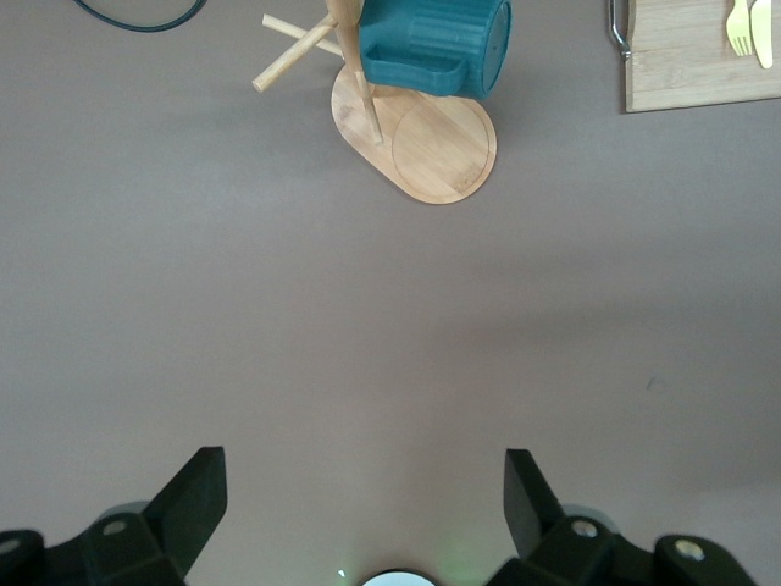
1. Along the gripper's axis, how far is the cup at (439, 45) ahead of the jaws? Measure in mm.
Close to 190mm.
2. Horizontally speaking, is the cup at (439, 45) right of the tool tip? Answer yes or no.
Yes
